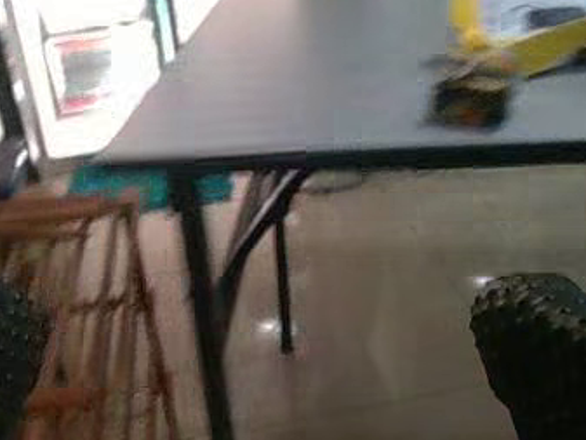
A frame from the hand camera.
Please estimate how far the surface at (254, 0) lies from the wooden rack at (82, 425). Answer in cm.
56.6 centimeters.
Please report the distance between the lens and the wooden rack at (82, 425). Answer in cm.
65.1 centimeters.
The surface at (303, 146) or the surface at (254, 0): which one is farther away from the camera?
The surface at (254, 0).
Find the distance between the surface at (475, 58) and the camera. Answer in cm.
57.5 centimeters.
